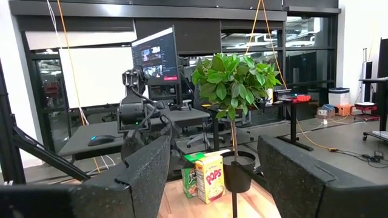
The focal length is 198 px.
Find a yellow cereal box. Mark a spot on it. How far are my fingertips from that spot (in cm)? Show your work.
Where the fingertips would meet: at (217, 142), depth ~ 10.9 cm
Yellow cereal box: at (211, 175), depth ~ 57.3 cm
Forward = object depth - fingertip depth = 57.3 - 10.9 = 46.4 cm
Right of the fingertips ~ 2.9 cm
Down from the fingertips ~ 17.6 cm
Straight-line distance = sqrt(forward**2 + right**2 + down**2) = sqrt(46.4**2 + 2.9**2 + 17.6**2) = 49.7 cm
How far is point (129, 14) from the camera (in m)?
3.132
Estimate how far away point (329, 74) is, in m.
4.994
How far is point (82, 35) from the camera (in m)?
3.066
